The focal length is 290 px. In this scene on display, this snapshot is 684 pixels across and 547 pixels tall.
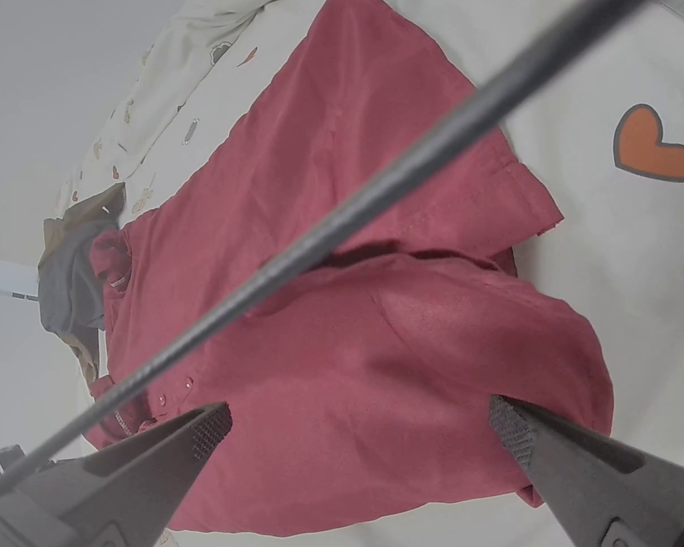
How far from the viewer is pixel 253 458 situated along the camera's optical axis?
0.160m

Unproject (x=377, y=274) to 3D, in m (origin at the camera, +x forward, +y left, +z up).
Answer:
(0.127, -0.015, 0.000)

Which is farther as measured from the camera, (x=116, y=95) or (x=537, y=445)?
(x=116, y=95)

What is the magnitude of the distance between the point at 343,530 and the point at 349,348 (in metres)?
0.102

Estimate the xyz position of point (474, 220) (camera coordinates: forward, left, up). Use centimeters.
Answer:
(10.1, -4.9, 1.9)

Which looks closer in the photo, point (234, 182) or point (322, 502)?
point (322, 502)

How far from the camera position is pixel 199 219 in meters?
0.280

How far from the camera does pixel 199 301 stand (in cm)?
22.4

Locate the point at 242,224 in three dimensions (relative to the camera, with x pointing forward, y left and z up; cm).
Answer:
(20.7, 7.3, 3.5)

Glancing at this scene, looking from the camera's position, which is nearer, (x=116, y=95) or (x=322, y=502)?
(x=322, y=502)

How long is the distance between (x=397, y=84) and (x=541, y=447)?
16.4cm

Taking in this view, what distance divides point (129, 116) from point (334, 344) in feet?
2.396

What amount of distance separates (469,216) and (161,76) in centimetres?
62.2

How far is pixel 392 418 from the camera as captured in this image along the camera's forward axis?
11.2 centimetres

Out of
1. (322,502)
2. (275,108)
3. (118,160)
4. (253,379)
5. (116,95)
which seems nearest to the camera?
(322,502)

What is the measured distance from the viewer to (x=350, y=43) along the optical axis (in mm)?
160

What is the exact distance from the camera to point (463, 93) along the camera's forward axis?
117 mm

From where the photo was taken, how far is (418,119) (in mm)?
125

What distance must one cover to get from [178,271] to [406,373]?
26.3 centimetres

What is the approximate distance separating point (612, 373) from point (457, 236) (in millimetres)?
77

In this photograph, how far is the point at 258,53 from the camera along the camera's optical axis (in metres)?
0.301

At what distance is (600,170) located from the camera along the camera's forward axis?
86 millimetres

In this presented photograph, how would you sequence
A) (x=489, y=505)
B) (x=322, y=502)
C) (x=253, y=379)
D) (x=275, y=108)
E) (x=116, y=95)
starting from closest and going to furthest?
(x=489, y=505)
(x=322, y=502)
(x=253, y=379)
(x=275, y=108)
(x=116, y=95)
